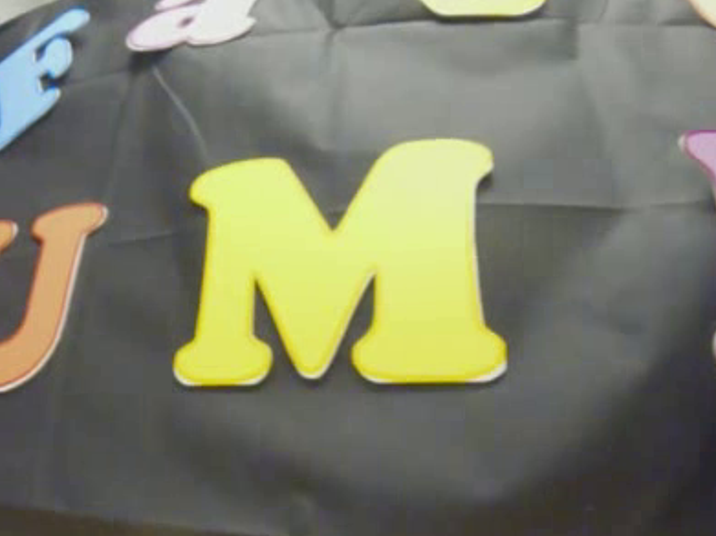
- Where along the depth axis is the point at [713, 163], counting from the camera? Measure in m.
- Depth: 0.542m.
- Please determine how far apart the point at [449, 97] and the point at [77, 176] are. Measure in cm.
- Somewhere around 53.9cm.
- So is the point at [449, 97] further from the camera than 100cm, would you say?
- No.
